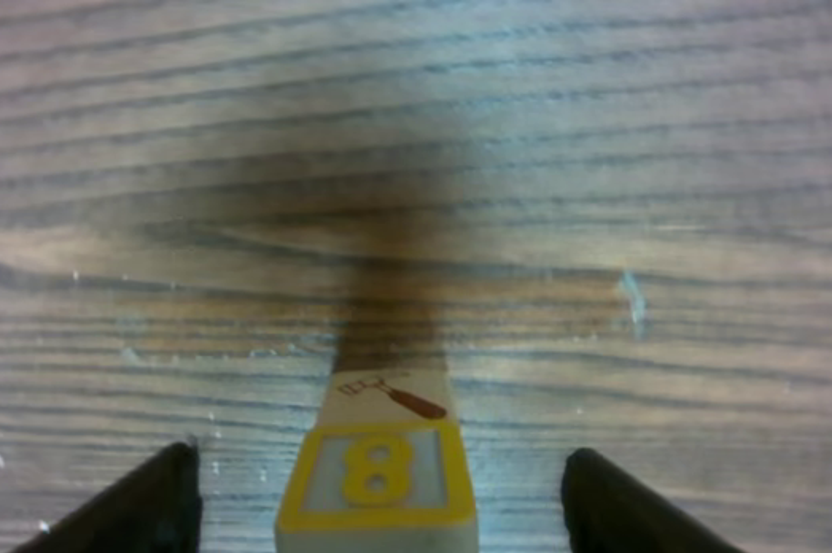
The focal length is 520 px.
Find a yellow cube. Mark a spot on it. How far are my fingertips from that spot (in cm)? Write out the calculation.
Where the fingertips would meet: at (393, 473), depth ≈ 9.5 cm
Yellow cube: at (379, 510), depth ≈ 7.4 cm
Ahead = object depth - fingertip depth = 7.4 - 9.5 = -2.1 cm
Right of the fingertips ≈ -0.2 cm
Down from the fingertips ≈ -0.2 cm
Straight-line distance = sqrt(ahead^2 + right^2 + down^2) = sqrt((-2.1)^2 + (-0.2)^2 + (-0.2)^2) = 2.1 cm
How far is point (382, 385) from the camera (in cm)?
12.2
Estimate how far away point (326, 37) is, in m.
0.11
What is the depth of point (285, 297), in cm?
12.8
